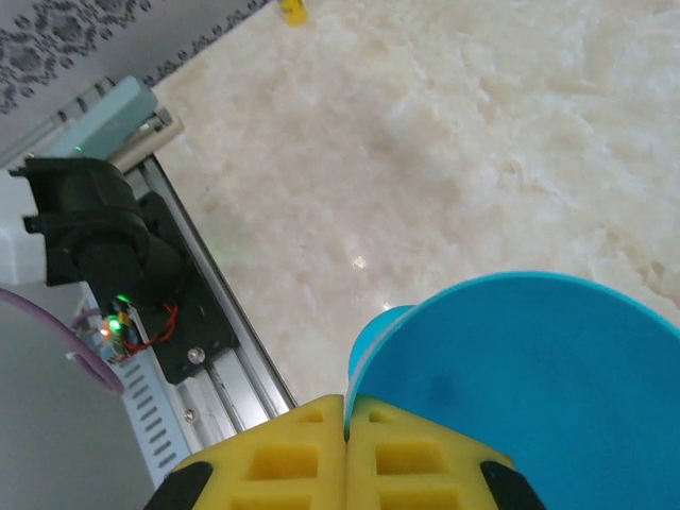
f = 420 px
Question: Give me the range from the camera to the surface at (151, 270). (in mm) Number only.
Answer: 341

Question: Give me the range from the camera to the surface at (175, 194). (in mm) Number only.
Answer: 446

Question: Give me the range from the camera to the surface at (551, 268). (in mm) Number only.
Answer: 321

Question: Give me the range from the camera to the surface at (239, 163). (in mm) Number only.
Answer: 435

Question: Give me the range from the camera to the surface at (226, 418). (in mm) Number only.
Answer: 344

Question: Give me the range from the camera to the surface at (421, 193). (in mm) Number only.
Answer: 371

